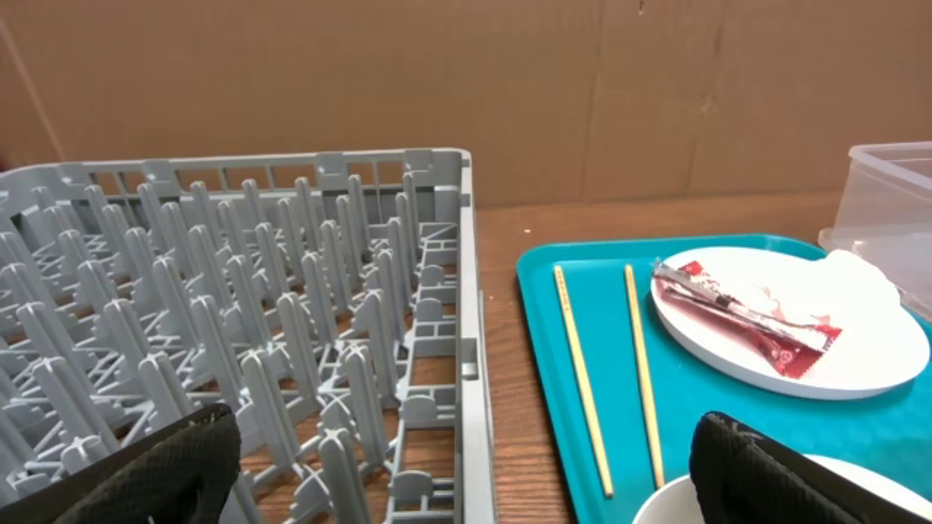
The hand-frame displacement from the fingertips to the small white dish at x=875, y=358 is 29.3 centimetres to the right, 13.7 centimetres down and 20.2 centimetres forward.
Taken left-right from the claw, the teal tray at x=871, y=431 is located 25.1 centimetres to the right.
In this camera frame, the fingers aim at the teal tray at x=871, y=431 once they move down.
